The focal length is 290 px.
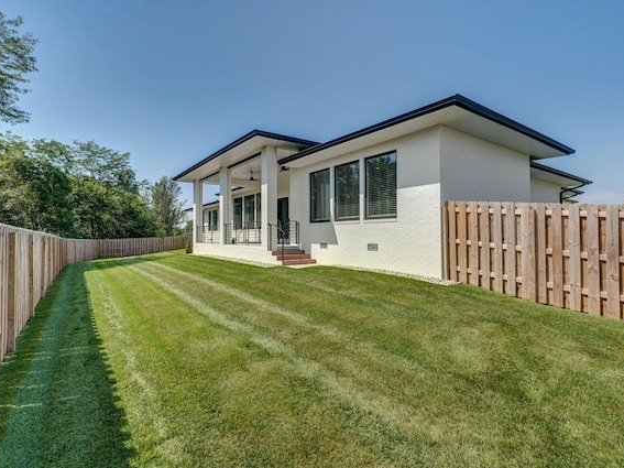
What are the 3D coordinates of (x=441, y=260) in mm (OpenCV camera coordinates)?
(3063, 619, 6998)

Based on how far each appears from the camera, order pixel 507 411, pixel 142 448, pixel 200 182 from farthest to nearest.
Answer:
pixel 200 182 → pixel 507 411 → pixel 142 448

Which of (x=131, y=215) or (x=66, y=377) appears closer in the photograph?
(x=66, y=377)

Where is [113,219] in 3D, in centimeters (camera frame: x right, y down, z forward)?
(-1814, -133, 2626)

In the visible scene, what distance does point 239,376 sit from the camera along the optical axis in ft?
9.75

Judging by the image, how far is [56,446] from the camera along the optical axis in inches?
79.3

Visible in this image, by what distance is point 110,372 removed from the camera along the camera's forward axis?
3.08 meters

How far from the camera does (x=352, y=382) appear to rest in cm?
284

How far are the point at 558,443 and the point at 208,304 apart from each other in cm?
518

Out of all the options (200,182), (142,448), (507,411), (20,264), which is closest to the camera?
(142,448)

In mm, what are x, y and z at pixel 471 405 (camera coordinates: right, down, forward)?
(1337, 1442, 2492)

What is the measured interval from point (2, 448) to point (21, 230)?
4.17m

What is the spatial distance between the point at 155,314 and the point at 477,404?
498 centimetres

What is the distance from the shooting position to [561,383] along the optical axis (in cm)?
279

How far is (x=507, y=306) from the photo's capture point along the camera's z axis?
504 centimetres

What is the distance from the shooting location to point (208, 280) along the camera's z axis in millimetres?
7993

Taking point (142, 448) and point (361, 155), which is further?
point (361, 155)

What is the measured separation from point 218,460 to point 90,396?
159cm

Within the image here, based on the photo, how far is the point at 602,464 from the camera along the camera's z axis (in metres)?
1.89

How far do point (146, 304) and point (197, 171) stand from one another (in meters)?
11.3

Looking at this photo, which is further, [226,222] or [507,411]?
[226,222]

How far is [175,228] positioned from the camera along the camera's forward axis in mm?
35747

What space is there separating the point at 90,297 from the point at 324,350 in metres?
6.28
